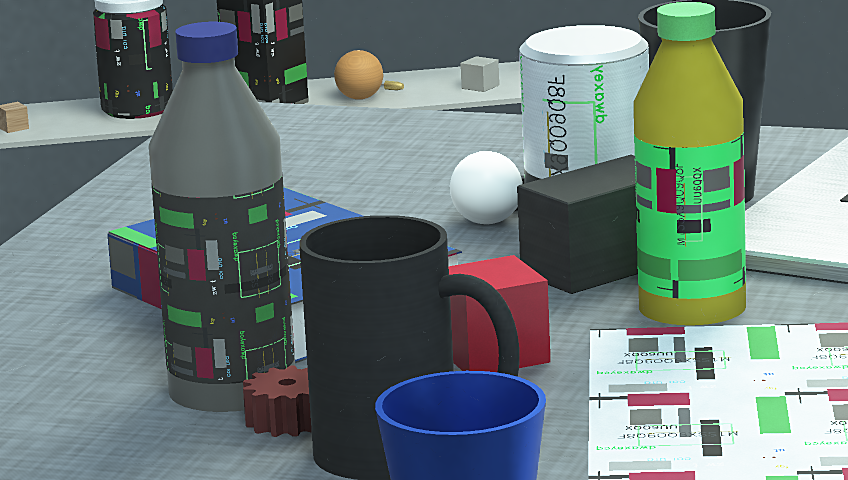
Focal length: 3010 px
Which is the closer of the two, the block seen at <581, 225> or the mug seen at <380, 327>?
the mug

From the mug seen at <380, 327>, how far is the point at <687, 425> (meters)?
0.17 m

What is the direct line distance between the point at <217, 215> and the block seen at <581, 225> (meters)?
0.25 m

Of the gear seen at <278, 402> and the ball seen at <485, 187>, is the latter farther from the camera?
yes

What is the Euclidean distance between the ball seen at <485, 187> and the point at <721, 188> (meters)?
0.21 m

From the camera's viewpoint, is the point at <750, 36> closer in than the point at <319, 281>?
no

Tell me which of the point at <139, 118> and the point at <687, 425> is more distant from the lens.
the point at <139, 118>

